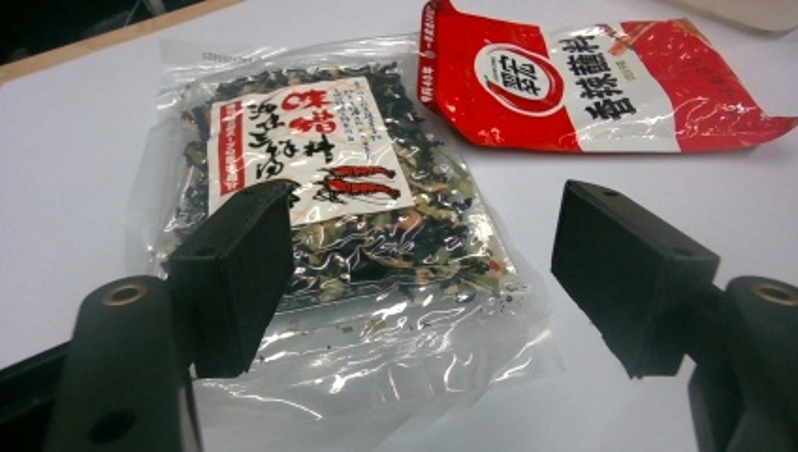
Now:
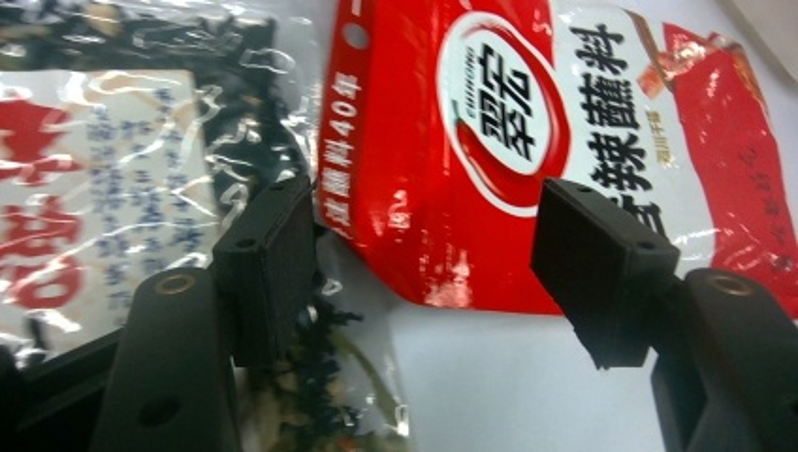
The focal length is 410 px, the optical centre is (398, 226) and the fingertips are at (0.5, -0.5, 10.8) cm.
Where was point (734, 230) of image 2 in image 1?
[689, 97]
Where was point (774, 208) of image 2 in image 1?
[719, 79]
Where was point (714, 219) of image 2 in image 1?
[670, 94]
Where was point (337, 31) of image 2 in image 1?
[421, 53]
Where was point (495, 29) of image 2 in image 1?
[508, 48]
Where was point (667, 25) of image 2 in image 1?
[624, 23]
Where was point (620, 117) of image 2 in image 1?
[597, 68]
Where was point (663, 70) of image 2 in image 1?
[625, 42]
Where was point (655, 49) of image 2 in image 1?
[618, 35]
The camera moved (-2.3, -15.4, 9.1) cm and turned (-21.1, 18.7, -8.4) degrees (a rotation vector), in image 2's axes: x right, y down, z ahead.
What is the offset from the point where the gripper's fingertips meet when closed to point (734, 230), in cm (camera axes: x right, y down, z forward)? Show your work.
Same point in image 1: (689, 97)
Lens distortion: small
Without the rotation = (689, 97) rotated by (21.1, -18.7, 8.4) degrees = (576, -19)
Parallax in y = -19 - 230 = -249 px
Pixels from centre = -19 - 226 = -245 px
Depth = (focal length · move down - pixels from centre · move ahead) / parallax = (410 · (-15.4) - (-245) · 9.1) / (-249) = (-6314 - (-2229.5)) / (-249) = -4084.5 / (-249) = 16.4 cm
Right of the camera ≈ 13.6 cm
Down from the camera ≈ 0.2 cm
From the fingertips = (right, down, depth) - fingertips = (13.6, 0.2, 16.4) - (0.5, -0.5, 10.8) = (13.1, 0.7, 5.6) cm
Between the fingers? no
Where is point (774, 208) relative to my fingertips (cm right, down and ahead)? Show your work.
Same point in image 1: (719, 79)
Lens distortion: small
Without the rotation = (719, 79) rotated by (21.1, -18.7, 8.4) degrees = (605, -30)
Parallax in y = -30 - 208 = -238 px
Pixels from centre = -30 - 226 = -256 px
Depth = (focal length · move down - pixels from centre · move ahead) / parallax = (410 · (-15.4) - (-256) · 9.1) / (-238) = (-6314 - (-2329.6)) / (-238) = -3984.4 / (-238) = 16.7 cm
Right of the camera ≈ 15.5 cm
Down from the camera ≈ -0.8 cm
From the fingertips = (right, down, depth) - fingertips = (15.5, -0.8, 16.7) - (0.5, -0.5, 10.8) = (15.0, -0.3, 5.9) cm
Between the fingers? no
